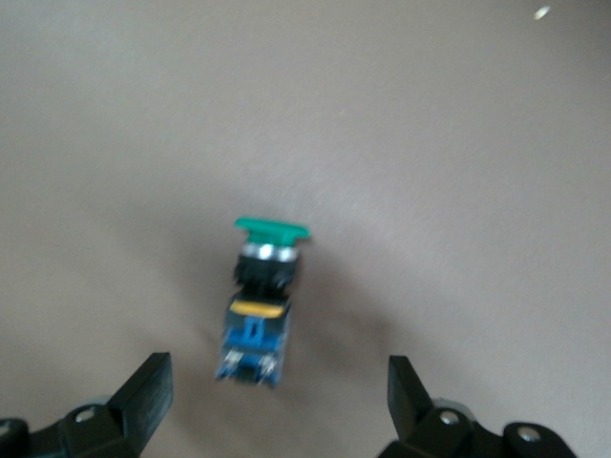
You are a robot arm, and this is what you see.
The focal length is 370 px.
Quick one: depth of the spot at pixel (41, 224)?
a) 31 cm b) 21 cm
b
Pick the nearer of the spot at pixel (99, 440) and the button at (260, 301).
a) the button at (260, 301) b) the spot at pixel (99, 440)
b
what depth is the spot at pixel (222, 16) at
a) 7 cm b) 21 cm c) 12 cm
b
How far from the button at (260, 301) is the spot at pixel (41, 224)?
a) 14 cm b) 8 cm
a
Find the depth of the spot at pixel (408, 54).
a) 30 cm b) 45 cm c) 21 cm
c
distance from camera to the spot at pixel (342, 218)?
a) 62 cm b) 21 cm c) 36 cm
b
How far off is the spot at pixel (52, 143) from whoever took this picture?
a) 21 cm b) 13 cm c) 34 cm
a
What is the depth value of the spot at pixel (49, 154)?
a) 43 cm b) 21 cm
b
